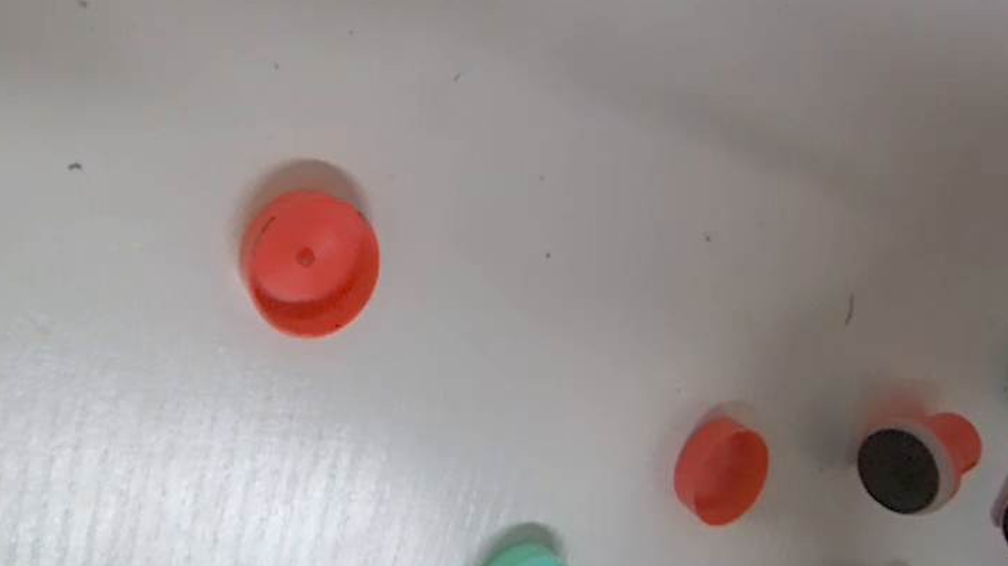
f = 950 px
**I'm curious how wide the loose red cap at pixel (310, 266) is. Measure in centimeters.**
Approx. 2.7 cm.

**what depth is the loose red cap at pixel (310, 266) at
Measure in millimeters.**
Approx. 185 mm.

